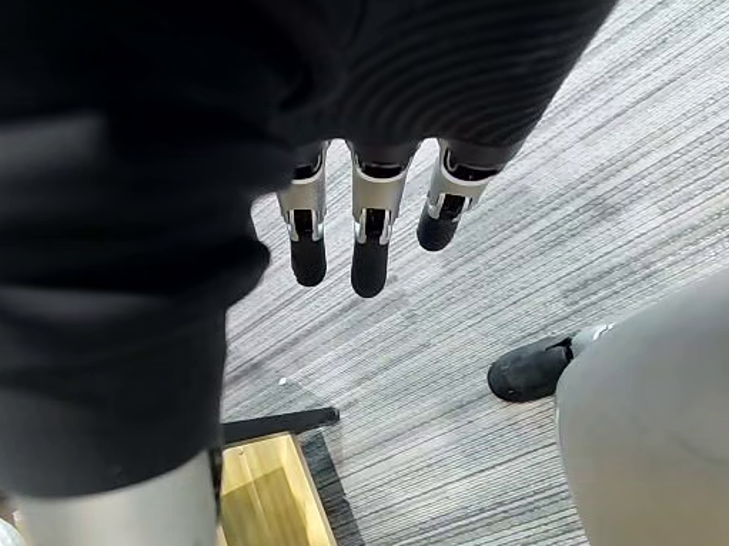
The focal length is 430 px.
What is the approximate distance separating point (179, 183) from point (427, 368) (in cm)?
58.9

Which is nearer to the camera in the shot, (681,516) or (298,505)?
(681,516)

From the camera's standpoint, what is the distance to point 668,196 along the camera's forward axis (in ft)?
1.712

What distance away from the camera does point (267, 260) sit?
6.2cm

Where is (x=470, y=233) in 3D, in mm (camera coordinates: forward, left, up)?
(611, -144, 54)

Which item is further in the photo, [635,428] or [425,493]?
[425,493]

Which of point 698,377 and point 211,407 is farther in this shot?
point 698,377

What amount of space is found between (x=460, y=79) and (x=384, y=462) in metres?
0.620

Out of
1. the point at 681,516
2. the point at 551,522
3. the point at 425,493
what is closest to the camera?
the point at 681,516

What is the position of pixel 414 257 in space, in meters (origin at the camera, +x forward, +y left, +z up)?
(0.640, -0.071, 0.022)

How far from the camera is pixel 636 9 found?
1.887 ft

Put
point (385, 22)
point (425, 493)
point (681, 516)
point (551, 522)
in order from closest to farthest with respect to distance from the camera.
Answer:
point (385, 22)
point (681, 516)
point (551, 522)
point (425, 493)

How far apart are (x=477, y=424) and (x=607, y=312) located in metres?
0.208

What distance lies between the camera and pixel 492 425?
55.5 centimetres

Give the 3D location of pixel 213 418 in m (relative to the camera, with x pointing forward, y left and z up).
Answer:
(0.063, 0.023, -0.022)

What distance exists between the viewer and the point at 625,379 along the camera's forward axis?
0.535ft

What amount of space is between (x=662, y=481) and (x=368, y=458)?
0.531 meters

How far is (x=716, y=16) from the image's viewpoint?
21.13 inches

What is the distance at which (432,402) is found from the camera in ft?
1.945

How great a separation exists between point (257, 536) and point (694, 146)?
711 millimetres

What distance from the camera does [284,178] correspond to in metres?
0.064

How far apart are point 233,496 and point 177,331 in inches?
23.77

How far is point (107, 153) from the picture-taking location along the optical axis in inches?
1.54
